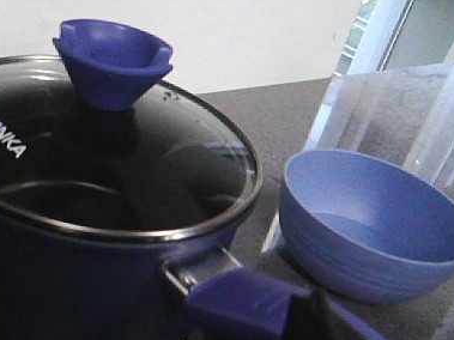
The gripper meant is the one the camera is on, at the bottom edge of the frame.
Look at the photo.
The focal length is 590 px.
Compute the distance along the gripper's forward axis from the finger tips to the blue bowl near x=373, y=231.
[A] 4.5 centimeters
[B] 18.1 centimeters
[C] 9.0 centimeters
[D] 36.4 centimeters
[D] 36.4 centimeters
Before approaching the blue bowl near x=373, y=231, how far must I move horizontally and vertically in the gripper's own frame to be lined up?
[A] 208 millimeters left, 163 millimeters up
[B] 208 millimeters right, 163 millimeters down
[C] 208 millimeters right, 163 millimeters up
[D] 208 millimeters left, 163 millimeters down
[B] 208 millimeters right, 163 millimeters down
